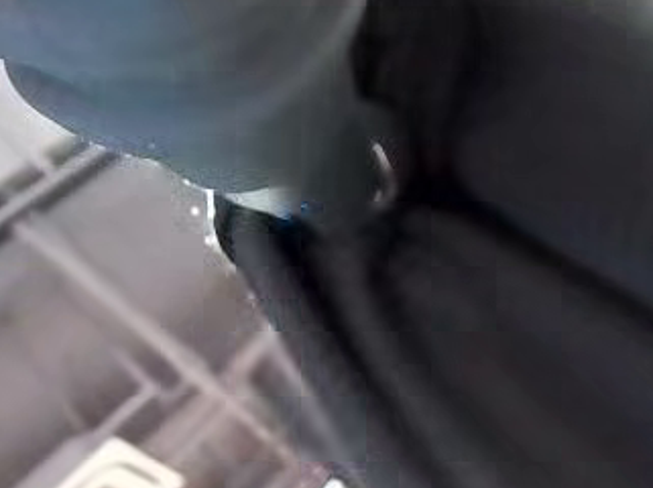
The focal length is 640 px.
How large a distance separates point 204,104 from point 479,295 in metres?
0.044

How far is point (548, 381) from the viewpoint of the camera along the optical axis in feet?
0.261

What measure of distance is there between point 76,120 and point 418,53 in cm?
4.7

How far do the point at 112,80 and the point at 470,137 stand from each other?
46mm

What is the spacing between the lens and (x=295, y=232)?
0.329 feet

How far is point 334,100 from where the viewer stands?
7.8 cm

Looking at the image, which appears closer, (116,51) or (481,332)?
(116,51)

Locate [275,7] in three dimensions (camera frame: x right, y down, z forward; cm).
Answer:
(-0.5, -2.3, 6.1)

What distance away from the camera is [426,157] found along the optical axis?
93 mm

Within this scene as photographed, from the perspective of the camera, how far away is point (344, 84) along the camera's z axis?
7.8 cm

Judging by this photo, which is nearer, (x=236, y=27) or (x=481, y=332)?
(x=236, y=27)

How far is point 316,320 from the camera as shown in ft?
0.314

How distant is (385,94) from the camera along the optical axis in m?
0.092

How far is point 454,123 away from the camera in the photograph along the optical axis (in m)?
0.089

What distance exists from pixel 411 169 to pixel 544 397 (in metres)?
0.037

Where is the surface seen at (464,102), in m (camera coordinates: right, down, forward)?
(0.020, -0.020, 0.088)

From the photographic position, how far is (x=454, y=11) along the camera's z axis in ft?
0.293

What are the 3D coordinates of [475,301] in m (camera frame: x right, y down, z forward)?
(0.021, 0.008, 0.087)

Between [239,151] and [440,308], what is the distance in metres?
0.036

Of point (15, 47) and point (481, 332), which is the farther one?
point (481, 332)
